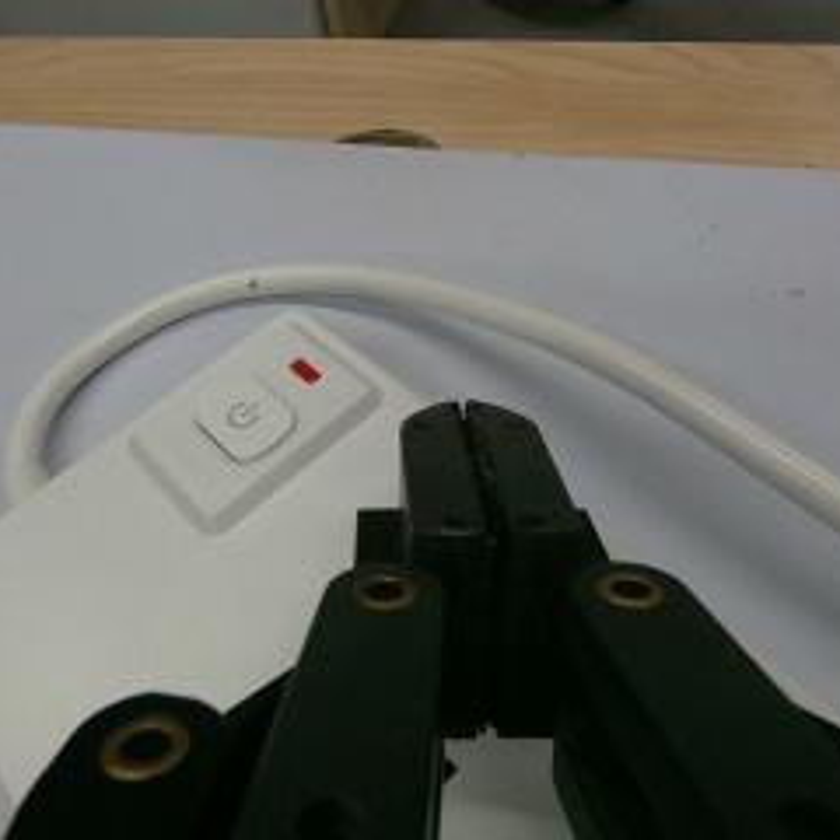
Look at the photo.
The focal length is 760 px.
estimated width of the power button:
13 mm
